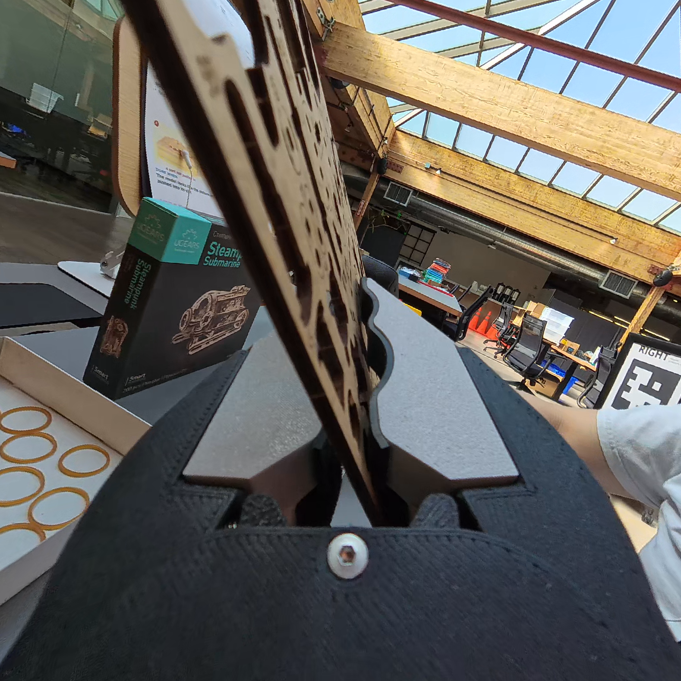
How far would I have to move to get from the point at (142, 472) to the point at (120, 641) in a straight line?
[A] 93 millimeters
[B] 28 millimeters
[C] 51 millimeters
[B] 28 millimeters

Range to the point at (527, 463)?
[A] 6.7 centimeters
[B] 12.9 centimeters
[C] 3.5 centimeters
[A] 6.7 centimeters

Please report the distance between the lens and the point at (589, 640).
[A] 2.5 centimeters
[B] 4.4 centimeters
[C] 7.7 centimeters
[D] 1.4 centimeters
[B] 4.4 centimeters

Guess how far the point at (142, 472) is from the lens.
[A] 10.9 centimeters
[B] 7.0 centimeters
[B] 7.0 centimeters

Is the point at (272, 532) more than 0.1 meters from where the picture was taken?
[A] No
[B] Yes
[A] No

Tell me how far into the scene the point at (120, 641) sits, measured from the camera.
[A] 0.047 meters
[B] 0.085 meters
[A] 0.047 meters

